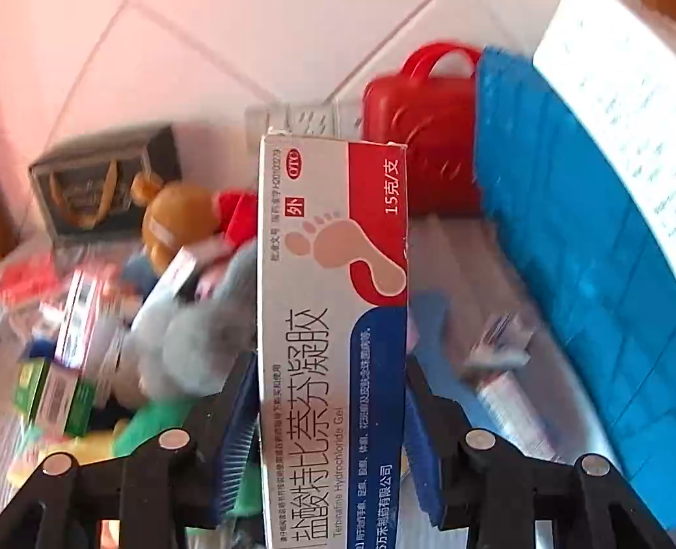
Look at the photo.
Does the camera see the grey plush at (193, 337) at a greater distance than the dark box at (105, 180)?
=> no
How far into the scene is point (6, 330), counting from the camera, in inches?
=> about 18.0in
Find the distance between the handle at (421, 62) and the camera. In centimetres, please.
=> about 54.7cm
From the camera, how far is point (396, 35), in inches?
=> about 24.4in
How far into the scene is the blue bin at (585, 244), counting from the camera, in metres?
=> about 0.297m
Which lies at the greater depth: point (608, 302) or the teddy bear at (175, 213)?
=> the teddy bear at (175, 213)
